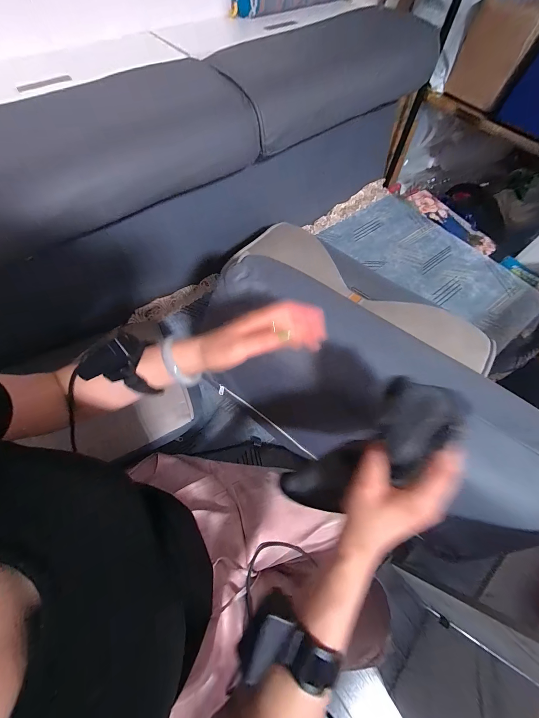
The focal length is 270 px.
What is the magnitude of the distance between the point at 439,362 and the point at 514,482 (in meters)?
0.175

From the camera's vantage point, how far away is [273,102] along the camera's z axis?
1.940ft

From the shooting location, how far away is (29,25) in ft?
1.819

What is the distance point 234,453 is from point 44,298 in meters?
0.556

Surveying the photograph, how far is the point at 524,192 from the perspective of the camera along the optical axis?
3.403 ft

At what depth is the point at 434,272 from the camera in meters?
0.828

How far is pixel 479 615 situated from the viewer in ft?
1.617

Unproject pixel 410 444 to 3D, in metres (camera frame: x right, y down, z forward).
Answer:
(0.125, 0.076, 0.238)

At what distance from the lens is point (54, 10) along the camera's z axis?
0.545 meters

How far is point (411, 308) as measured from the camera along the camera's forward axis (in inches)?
24.24

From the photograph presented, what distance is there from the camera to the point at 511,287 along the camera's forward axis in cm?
79.0

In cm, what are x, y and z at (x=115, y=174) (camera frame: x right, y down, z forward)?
(-27.8, -33.3, 48.3)

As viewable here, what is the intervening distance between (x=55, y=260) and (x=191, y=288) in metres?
0.314

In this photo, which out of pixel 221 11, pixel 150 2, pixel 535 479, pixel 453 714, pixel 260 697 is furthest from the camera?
pixel 221 11

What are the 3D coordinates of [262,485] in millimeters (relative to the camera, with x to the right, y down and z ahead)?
(-13, 227, 480)

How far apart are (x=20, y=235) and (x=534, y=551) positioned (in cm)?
116.1

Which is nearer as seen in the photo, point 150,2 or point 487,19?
point 150,2

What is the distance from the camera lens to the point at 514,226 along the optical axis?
1073 millimetres

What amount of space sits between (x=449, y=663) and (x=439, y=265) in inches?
41.98

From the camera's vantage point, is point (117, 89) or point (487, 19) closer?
point (117, 89)

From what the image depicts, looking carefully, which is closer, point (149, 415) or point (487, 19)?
point (149, 415)

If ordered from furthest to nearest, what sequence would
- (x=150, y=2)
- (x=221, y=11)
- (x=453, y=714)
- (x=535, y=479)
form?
(x=221, y=11) → (x=150, y=2) → (x=453, y=714) → (x=535, y=479)

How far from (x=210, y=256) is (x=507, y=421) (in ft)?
2.444
